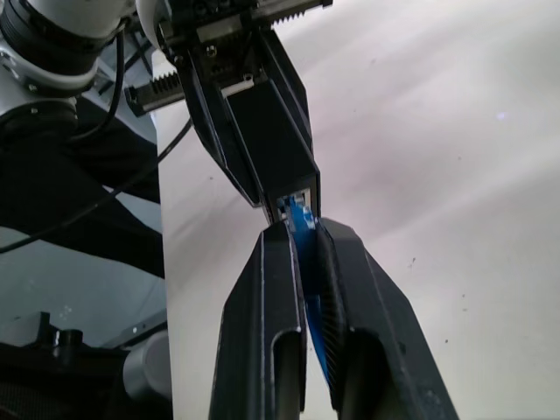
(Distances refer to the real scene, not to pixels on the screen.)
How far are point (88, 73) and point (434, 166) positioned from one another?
25.3cm

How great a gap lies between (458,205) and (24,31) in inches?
10.87

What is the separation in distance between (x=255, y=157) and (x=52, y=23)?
7.28 inches

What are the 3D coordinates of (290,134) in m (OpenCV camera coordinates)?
(0.005, -0.024, 0.108)

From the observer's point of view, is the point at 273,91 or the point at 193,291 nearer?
the point at 273,91

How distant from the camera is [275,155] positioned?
0.347ft

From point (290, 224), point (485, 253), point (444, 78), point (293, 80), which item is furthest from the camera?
point (444, 78)

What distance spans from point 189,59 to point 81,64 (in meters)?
0.15

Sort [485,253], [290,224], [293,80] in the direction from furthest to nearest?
1. [485,253]
2. [293,80]
3. [290,224]

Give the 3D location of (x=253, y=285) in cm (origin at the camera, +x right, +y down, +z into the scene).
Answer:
(-0.4, 1.5, 6.7)

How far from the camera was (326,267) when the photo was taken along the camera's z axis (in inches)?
2.86

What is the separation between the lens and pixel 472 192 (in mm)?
199

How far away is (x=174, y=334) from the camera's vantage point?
0.26 metres

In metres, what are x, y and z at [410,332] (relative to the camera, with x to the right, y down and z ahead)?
(0.024, 0.022, 0.062)

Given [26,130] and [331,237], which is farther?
[26,130]

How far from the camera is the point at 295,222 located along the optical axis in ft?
0.30

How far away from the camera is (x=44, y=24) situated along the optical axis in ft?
0.66

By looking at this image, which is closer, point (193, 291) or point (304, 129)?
point (304, 129)

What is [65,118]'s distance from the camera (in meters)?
0.26

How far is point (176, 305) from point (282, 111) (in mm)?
208

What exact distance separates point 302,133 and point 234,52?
50 millimetres

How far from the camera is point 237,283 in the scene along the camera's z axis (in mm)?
71

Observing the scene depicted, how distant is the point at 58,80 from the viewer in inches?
9.28
